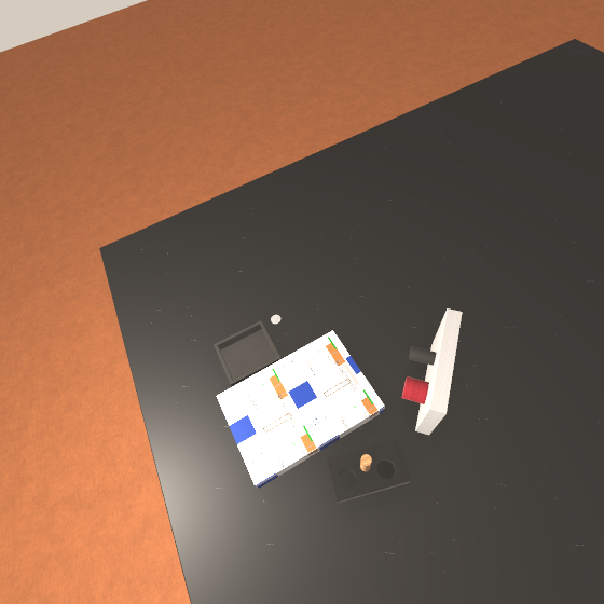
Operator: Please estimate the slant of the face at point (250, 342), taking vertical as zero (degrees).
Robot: 89
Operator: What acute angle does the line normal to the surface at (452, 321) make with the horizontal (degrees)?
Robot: 90
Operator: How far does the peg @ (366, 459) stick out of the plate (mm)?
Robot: 61
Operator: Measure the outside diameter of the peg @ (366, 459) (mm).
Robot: 13
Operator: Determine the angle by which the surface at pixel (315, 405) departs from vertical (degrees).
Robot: 90
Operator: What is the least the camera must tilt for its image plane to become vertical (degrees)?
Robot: 58
